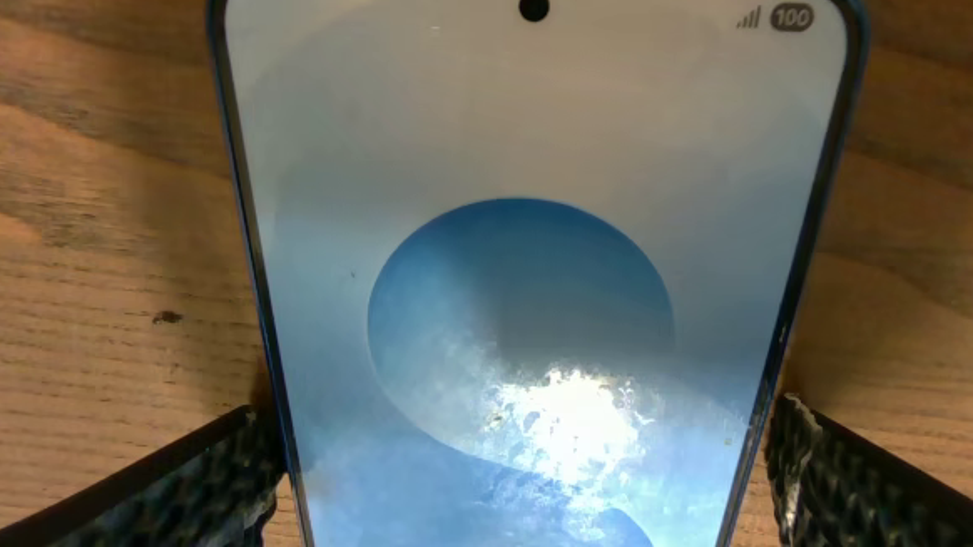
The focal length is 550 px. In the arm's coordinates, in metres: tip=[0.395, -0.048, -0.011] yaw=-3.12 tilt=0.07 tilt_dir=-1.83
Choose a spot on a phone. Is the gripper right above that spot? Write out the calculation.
Phone: pixel (535, 127)
Spot straight below the gripper: (522, 439)
Gap right in the image ≈ 0.001 m
Gap up in the image ≈ 0.055 m
Image right, in the arm's axes = (cos(yaw), sin(yaw)) = (cos(-3.12), sin(-3.12)) = (-1.000, -0.022)
Image up, in the arm's axes = (-sin(yaw), cos(yaw)) = (0.022, -1.000)
Move = gap right × image right + gap up × image up = 0.001 × (-1.000, -0.022) + 0.055 × (0.022, -1.000) = (0.000, -0.055) m
New position = tip + move = (0.395, -0.048) + (0.000, -0.055) = (0.395, -0.103) m
Distance to move = √(0.000² + (-0.055)²) = 0.055 m
Lined up (within 0.02 m)? 0.055 ≥ 0.02, so no
